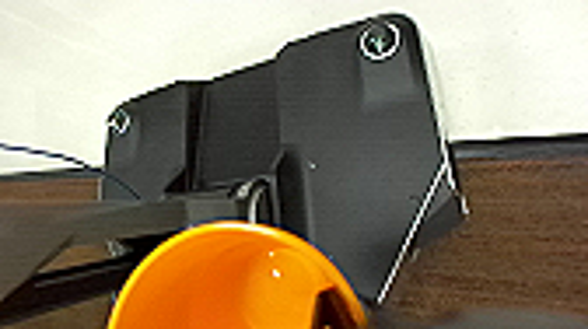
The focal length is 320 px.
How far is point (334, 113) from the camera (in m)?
0.468
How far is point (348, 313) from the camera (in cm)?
11.9
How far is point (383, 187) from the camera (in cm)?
41.6
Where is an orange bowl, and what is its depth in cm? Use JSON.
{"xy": [232, 281], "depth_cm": 16.1}
